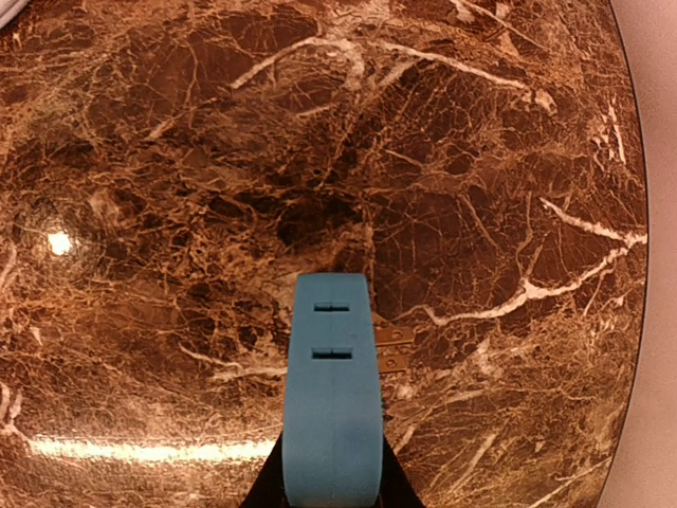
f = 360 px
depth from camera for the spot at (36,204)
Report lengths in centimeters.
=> 11.7cm
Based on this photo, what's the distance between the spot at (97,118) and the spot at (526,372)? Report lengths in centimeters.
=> 23.8cm
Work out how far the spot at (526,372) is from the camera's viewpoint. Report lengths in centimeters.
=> 16.8cm
